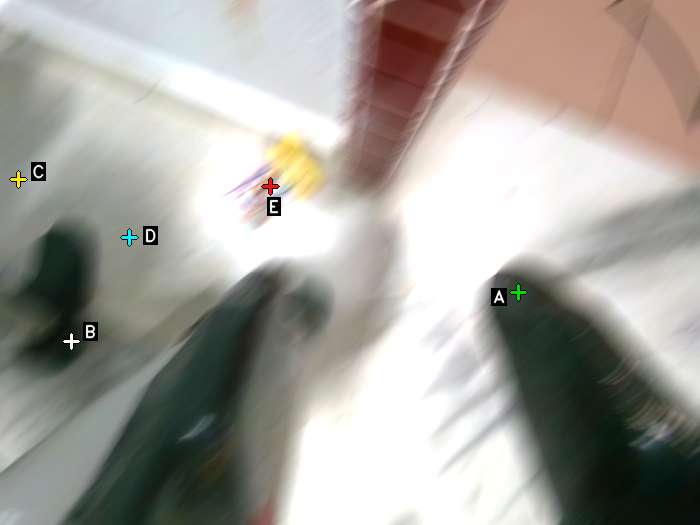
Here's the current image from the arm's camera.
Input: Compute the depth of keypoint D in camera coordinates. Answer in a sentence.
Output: The range from the camera to keypoint D is 64.7 centimetres.
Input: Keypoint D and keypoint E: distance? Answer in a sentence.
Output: Taking depth into account, keypoint D and keypoint E are 21.8 centimetres apart.
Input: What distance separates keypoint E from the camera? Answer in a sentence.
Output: The estimated depth of keypoint E from the camera is 65.3 centimetres.
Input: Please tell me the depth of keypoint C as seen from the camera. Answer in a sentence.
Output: Keypoint C has a depth from the camera of 63.6 centimetres.
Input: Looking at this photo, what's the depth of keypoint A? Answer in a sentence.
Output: Keypoint A has a depth from the camera of 8.8 centimetres.
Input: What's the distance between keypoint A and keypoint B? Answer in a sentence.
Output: From keypoint A to keypoint B it is 69.0 centimetres.
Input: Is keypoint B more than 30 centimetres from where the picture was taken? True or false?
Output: true
